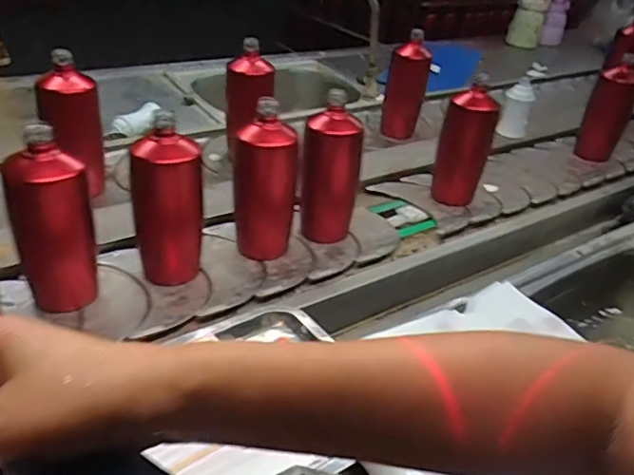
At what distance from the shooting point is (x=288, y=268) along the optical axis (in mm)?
718

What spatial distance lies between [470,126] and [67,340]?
76.0 cm

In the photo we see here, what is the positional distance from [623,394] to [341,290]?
0.454 metres

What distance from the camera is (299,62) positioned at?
5.585 ft

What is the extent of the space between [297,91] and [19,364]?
1.453 m

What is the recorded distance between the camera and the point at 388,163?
3.445 feet

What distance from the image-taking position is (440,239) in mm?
806

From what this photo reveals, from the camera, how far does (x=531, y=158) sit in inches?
43.38

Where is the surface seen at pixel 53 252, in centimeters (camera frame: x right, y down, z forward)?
(-28.0, 1.6, 58.1)

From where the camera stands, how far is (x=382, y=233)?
2.711 feet

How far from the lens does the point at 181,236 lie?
65.9cm

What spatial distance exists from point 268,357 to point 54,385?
90 millimetres

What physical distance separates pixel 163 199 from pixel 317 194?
22.6 centimetres

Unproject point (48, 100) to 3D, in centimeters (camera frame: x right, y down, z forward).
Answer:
(-37.2, -19.0, 75.7)

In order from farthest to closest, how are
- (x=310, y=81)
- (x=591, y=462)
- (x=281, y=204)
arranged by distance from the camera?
(x=310, y=81), (x=281, y=204), (x=591, y=462)

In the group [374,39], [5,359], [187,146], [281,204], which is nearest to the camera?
[5,359]

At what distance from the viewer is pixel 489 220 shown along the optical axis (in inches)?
34.45

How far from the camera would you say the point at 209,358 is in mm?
245

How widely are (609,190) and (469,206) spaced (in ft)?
0.944

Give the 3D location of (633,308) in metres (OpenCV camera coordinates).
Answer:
(0.494, 0.110, 0.851)

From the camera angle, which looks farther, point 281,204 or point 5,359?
point 281,204

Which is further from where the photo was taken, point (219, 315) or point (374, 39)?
point (374, 39)

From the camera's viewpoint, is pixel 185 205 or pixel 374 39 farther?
pixel 374 39
